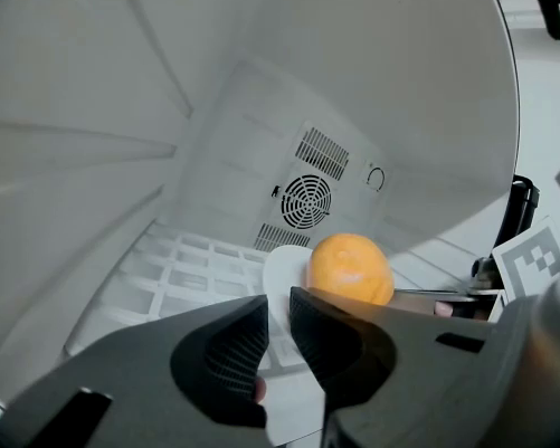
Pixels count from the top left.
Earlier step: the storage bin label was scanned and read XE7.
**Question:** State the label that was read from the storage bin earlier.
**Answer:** The storage bin label read XE7.

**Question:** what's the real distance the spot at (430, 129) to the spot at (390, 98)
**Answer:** approximately 5.8 centimeters

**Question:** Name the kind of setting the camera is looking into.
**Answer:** inside of a white fridge-like compartment

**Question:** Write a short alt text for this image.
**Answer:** A gripper reaches toward a round orange object inside a white compartment with a vented back wall.

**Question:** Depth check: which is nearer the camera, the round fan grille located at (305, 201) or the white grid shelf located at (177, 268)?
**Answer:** the white grid shelf

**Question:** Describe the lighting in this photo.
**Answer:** bright, cool and fairly even

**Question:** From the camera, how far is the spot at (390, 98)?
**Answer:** approximately 12.8 centimeters

